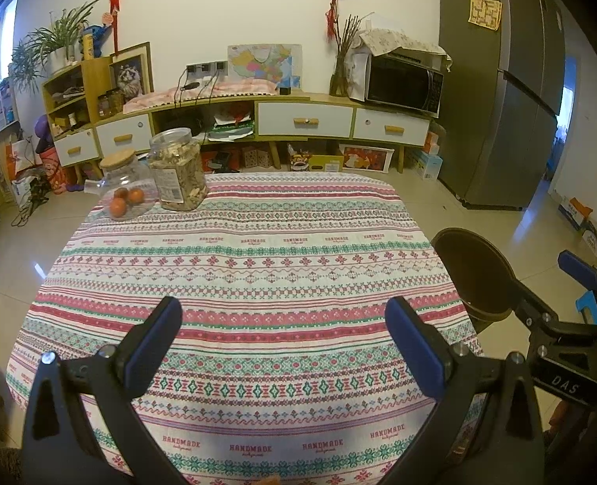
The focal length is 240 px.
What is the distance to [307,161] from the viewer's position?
108.9cm

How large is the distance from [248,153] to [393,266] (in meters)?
1.032

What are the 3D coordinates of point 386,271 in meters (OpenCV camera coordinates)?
(0.132, 0.044, 0.345)

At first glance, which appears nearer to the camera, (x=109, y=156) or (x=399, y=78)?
(x=109, y=156)

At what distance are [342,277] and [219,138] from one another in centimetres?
94.1

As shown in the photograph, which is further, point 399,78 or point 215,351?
point 399,78

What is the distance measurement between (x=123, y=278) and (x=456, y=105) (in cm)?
156.1

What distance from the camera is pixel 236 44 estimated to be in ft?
3.040

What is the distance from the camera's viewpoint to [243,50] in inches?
37.25

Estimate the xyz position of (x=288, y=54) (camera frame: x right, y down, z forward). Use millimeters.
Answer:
(-37, -985, 995)

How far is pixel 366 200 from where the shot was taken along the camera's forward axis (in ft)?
1.576

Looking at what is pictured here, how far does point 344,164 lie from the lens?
4.066 ft

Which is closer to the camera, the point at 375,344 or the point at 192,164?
the point at 375,344

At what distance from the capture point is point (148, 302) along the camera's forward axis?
10.65 inches

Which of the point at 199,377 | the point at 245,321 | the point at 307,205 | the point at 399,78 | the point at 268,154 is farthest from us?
the point at 268,154

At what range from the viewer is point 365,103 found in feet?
3.270

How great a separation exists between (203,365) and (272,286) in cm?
13.7

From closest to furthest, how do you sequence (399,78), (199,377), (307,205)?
(199,377) → (307,205) → (399,78)

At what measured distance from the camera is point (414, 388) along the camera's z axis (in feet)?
0.699

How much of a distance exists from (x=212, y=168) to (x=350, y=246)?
90.1cm

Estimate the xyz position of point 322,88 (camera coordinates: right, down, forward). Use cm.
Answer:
(14.9, -85.6, 115.9)

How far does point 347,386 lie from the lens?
220 mm

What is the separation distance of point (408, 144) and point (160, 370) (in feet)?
4.486
